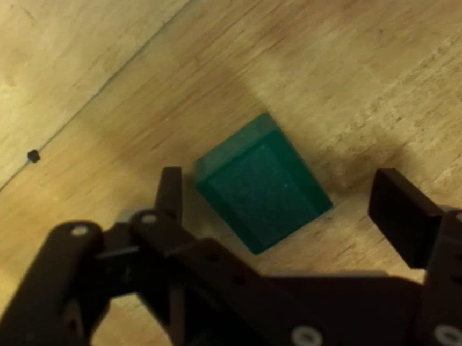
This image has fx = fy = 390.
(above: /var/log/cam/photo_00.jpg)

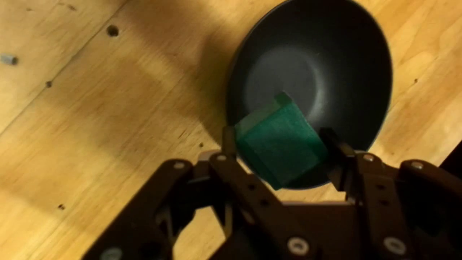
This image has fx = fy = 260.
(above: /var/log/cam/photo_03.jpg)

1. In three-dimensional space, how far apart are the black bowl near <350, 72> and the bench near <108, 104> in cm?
22.1 centimetres
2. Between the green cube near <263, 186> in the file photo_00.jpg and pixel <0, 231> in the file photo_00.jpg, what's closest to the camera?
the green cube near <263, 186> in the file photo_00.jpg
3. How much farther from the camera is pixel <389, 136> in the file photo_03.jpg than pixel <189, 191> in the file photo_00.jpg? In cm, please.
16.4 centimetres
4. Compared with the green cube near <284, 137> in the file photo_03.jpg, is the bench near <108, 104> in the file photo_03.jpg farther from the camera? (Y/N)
Y
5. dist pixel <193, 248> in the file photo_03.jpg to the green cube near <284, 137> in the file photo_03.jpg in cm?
19.8 centimetres
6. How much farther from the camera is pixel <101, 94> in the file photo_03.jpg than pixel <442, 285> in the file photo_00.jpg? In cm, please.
14.3 centimetres
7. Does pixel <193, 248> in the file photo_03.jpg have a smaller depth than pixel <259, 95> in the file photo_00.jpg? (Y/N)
N
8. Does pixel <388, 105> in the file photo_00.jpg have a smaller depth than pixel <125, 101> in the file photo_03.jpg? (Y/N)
Y
